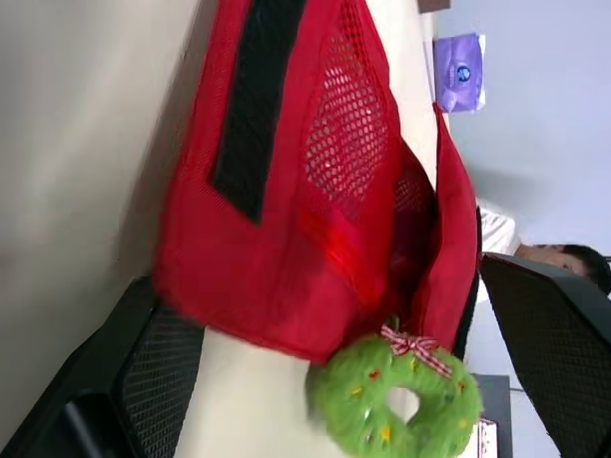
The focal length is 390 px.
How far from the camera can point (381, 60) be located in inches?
7.65

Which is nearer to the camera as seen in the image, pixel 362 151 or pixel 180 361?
pixel 180 361

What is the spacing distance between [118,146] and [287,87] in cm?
4.9

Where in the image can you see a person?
(550,259)

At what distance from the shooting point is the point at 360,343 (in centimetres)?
15.0

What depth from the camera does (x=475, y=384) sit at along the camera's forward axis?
0.156 meters

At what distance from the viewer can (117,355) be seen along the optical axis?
2.43 inches

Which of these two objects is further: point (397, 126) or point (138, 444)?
point (397, 126)

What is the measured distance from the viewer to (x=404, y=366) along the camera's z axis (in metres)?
0.145

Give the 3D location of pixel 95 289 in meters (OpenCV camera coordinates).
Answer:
(-0.038, 0.011, 0.072)

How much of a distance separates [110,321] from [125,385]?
0.045 feet

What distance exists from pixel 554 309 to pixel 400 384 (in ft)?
0.286

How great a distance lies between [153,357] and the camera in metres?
0.068

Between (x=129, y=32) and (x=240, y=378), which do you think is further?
(x=240, y=378)

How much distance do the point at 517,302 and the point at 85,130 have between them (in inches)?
3.73

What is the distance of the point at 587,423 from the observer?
0.063 meters

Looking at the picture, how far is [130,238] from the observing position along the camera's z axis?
0.080 metres

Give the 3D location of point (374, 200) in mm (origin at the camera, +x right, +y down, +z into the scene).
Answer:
(31, -13, 177)
